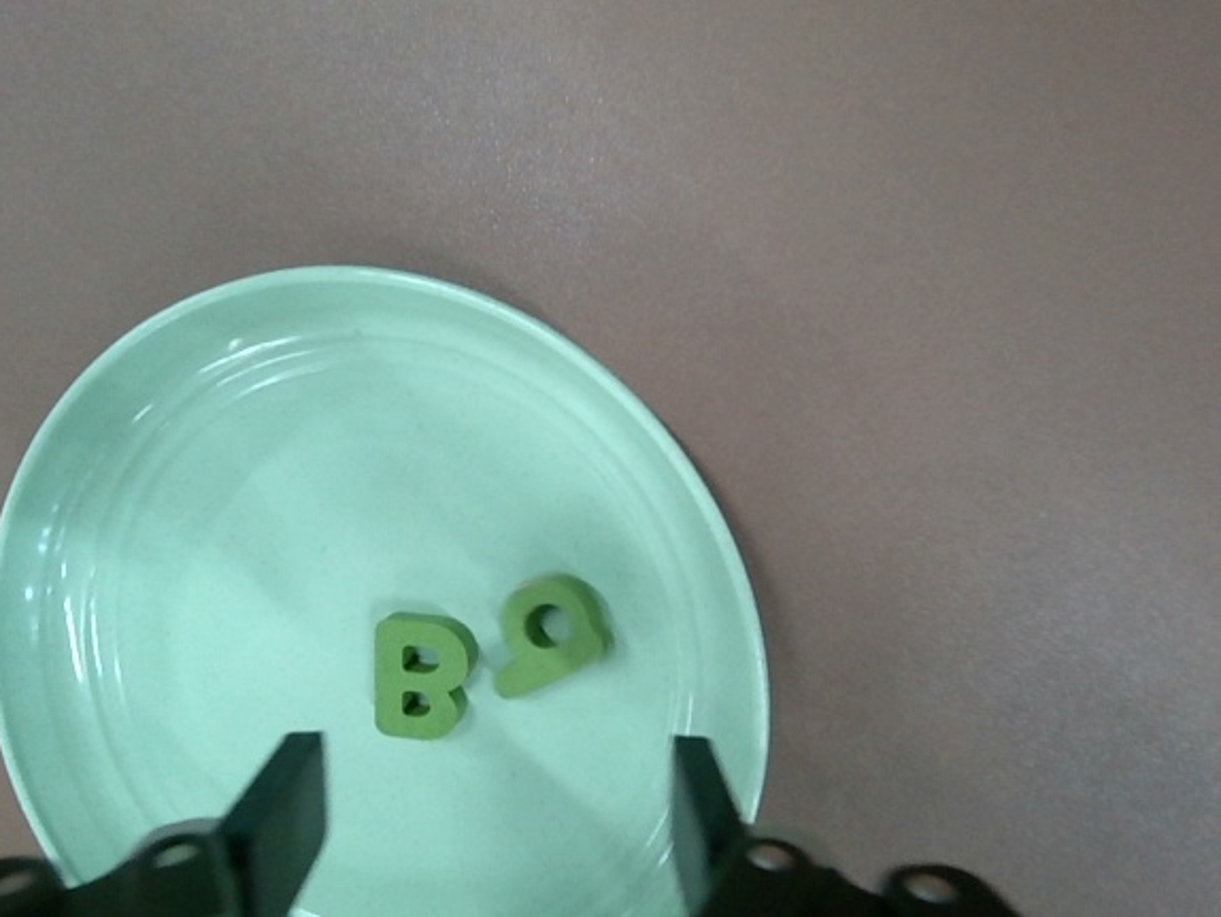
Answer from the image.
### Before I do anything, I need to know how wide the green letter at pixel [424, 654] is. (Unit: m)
Approximately 0.023 m.

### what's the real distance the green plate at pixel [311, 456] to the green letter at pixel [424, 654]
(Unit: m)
Approximately 0.059 m.

